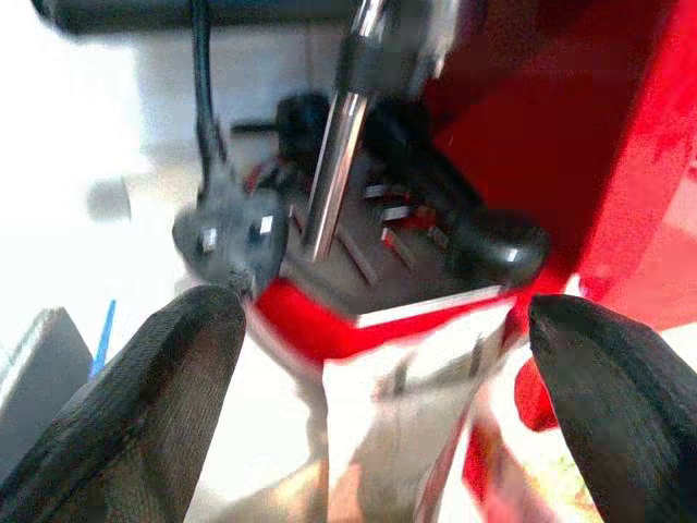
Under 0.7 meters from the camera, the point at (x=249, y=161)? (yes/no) Yes
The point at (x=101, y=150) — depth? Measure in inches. Roughly 11.6 inches
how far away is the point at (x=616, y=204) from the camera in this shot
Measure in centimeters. Roughly 17.3 centimeters
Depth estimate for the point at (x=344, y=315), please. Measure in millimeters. Roughly 188 millimeters
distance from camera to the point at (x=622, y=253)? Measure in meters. Roughly 0.188 meters
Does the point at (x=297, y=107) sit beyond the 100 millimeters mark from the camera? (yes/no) Yes
